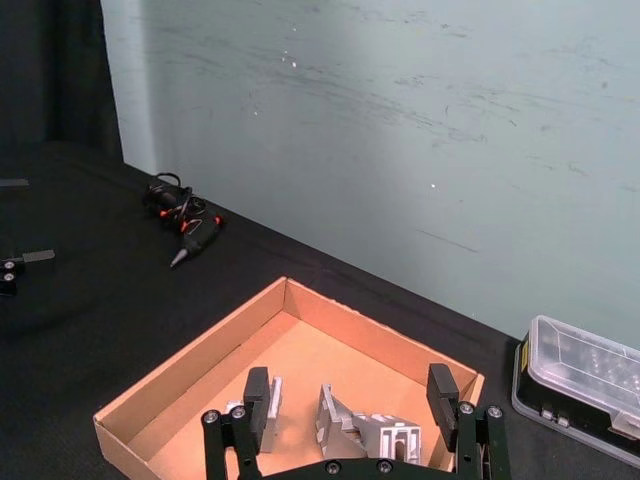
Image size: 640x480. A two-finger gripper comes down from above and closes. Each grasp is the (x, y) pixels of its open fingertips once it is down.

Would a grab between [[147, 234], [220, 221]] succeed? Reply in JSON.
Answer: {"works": false, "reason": "slips"}

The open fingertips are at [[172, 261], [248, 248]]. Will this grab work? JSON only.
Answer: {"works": false, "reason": "slips"}

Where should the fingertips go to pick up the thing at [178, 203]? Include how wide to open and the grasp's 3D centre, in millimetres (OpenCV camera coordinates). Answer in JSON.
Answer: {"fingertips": [[153, 224], [223, 213]], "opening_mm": 90, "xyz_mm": [-164, -29, 500]}

